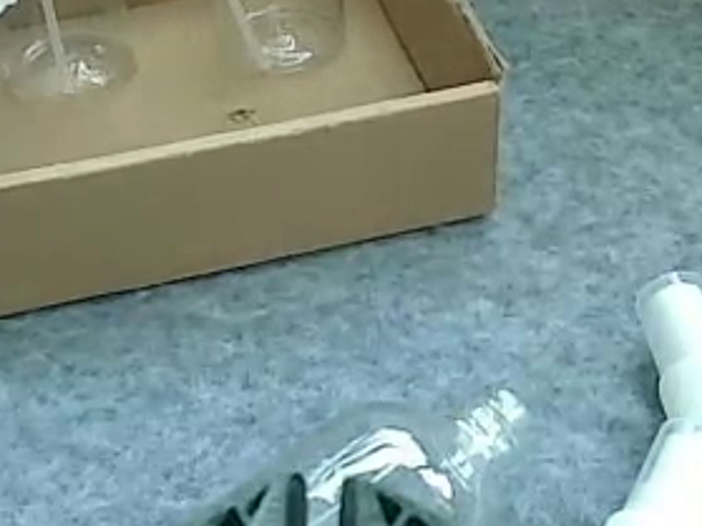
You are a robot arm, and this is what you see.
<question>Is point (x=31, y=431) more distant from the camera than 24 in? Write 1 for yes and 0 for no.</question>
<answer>0</answer>
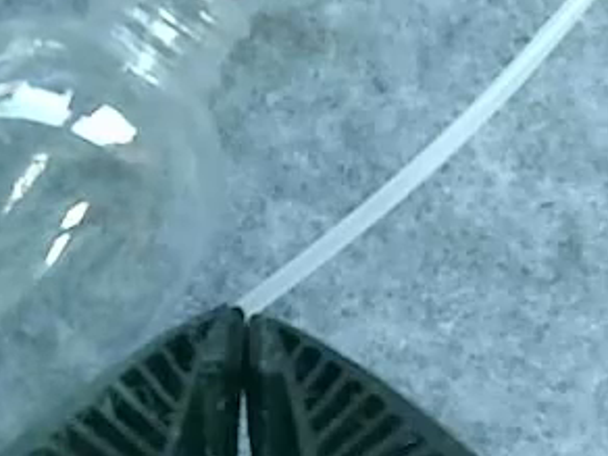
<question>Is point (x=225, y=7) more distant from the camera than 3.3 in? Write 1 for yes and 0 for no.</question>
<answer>1</answer>
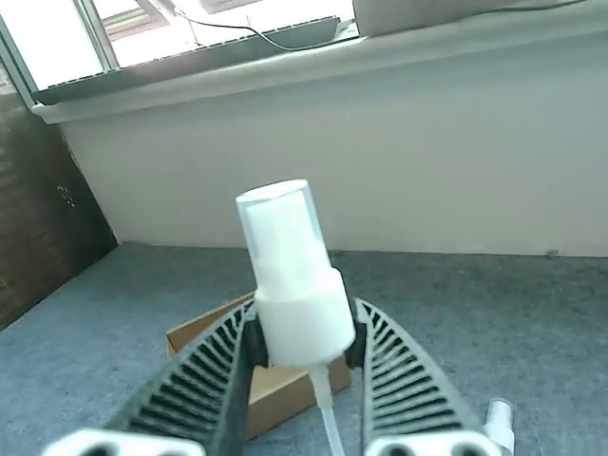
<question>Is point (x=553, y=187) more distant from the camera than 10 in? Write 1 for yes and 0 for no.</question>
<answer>1</answer>
